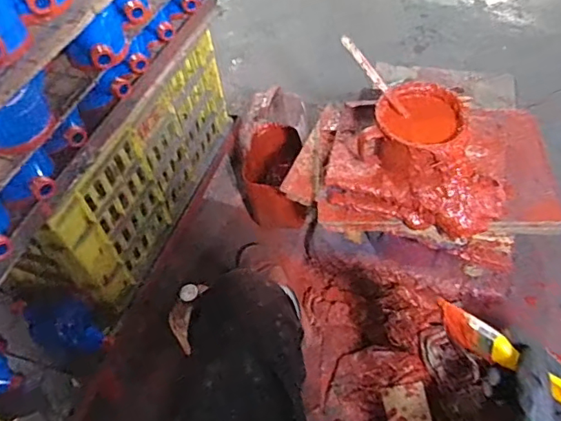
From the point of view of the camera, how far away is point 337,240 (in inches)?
44.18

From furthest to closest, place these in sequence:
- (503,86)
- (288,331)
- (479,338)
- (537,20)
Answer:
(537,20), (503,86), (288,331), (479,338)

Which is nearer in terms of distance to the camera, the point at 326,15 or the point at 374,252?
the point at 374,252

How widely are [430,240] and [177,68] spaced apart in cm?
55.1

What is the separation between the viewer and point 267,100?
1053 millimetres

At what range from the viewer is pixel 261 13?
174.5cm

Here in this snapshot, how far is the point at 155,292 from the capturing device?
3.509 feet

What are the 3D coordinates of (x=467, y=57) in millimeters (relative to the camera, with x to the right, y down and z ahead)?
(645, -527, 1691)

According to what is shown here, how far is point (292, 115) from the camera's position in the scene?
3.608 ft

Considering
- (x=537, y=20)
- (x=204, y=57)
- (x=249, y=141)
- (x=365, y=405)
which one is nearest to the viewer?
(x=365, y=405)

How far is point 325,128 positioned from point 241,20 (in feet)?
3.08

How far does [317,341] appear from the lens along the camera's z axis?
1.05 m

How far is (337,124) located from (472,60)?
964mm

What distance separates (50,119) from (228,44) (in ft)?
4.08

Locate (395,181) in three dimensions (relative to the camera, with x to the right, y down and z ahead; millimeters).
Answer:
(193, -49, 845)

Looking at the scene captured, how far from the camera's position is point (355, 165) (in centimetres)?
89.6

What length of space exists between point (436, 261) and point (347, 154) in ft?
1.07

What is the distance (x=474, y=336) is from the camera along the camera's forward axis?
1.614 feet

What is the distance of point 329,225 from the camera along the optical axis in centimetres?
89.0

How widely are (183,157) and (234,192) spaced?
27.6cm

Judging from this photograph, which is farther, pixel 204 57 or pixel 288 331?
pixel 204 57

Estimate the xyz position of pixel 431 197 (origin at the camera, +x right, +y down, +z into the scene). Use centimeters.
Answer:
(24.3, -2.1, 81.3)

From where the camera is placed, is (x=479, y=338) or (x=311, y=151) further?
(x=311, y=151)
